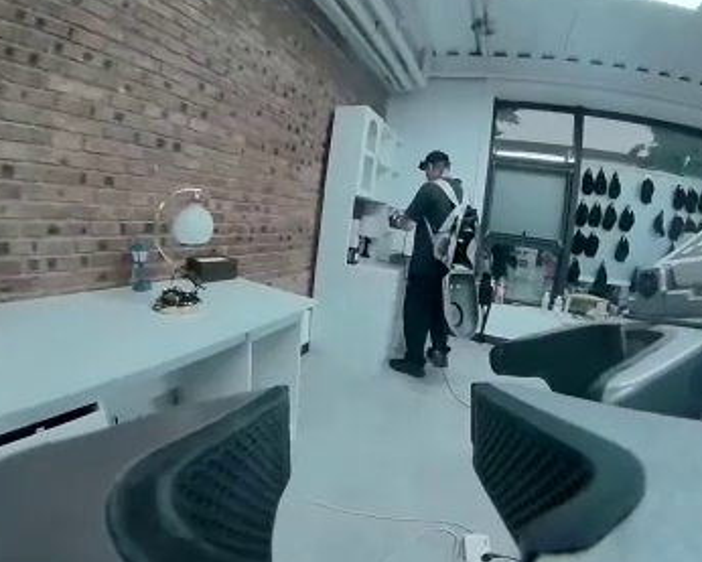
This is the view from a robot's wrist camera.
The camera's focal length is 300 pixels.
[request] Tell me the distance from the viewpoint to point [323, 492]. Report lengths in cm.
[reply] 115.1 cm
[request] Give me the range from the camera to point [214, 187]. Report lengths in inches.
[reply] 54.2 in
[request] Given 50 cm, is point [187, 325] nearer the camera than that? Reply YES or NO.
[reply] NO
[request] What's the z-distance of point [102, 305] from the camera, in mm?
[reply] 882 mm
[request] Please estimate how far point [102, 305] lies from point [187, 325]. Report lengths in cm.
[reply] 33.1 cm
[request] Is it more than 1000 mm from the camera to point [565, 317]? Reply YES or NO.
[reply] YES
